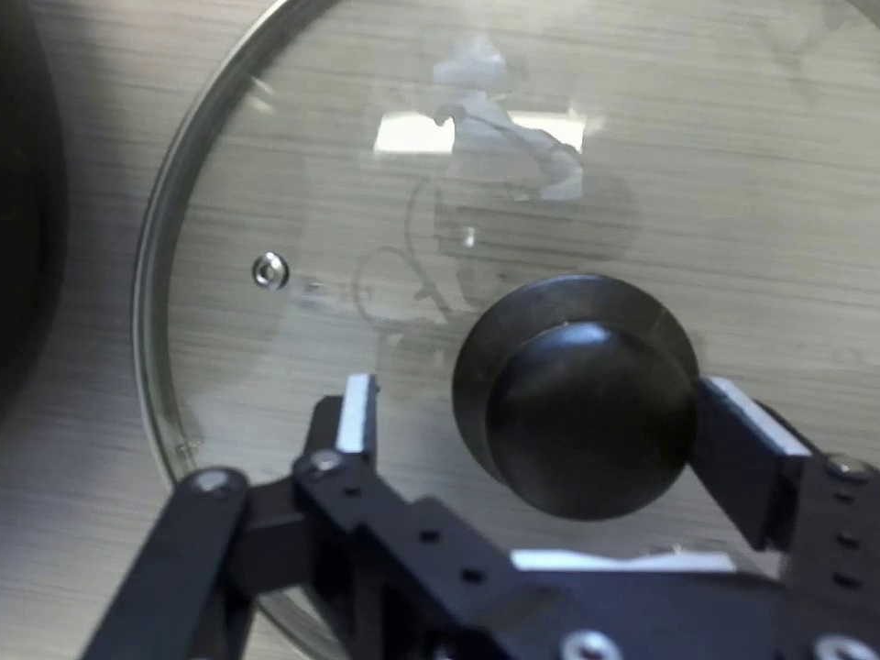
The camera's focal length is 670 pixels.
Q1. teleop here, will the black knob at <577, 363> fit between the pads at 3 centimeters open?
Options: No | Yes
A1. No

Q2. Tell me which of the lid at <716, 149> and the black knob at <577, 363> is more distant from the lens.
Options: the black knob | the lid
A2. the lid

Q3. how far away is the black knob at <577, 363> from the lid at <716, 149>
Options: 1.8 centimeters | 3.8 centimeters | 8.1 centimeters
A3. 8.1 centimeters

